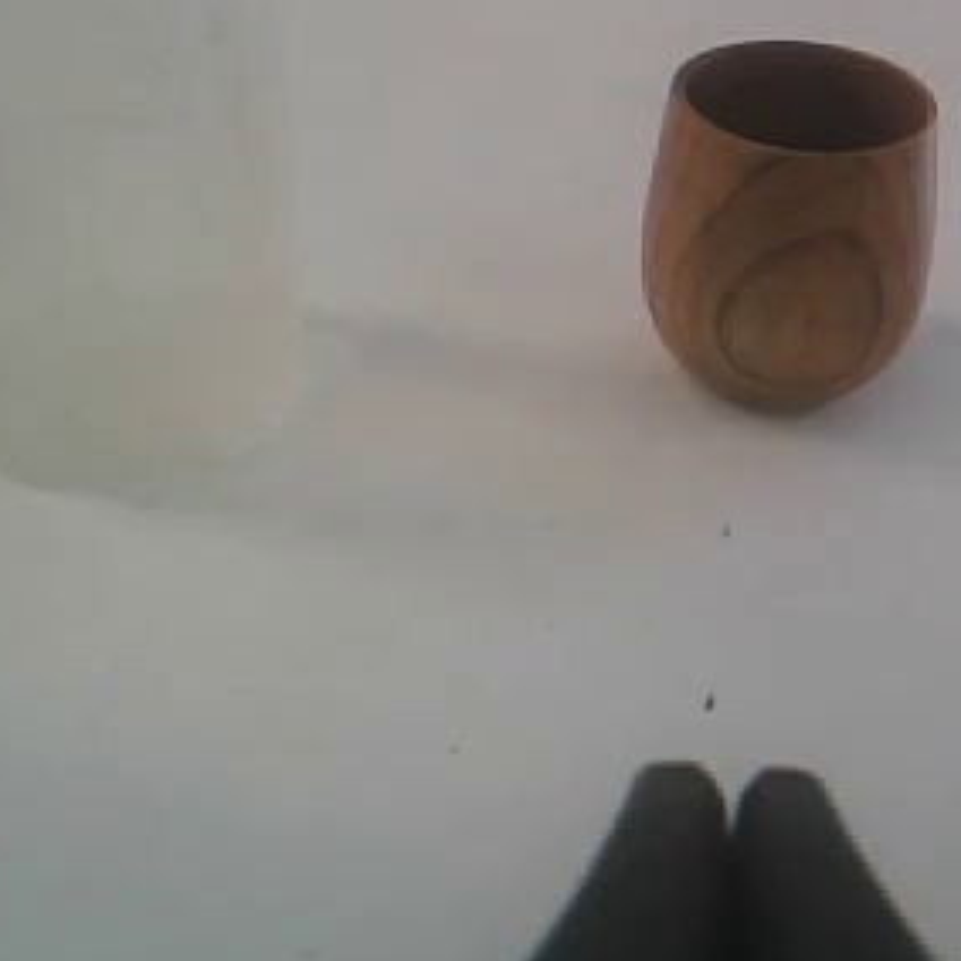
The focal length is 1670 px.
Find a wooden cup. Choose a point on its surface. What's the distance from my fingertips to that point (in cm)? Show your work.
Where the fingertips would meet: at (734, 957), depth ≈ 12.0 cm
Wooden cup: at (786, 219), depth ≈ 38.8 cm
Ahead = object depth − fingertip depth = 38.8 − 12.0 = 26.8 cm
Right of the fingertips ≈ 1.5 cm
Down from the fingertips ≈ -9.6 cm
Distance = √(ahead² + right² + down²) = √(26.8² + 1.5² + (-9.6)²) = 28.5 cm
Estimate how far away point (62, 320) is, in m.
0.36
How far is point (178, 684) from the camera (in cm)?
34.4
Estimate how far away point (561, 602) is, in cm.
37.2
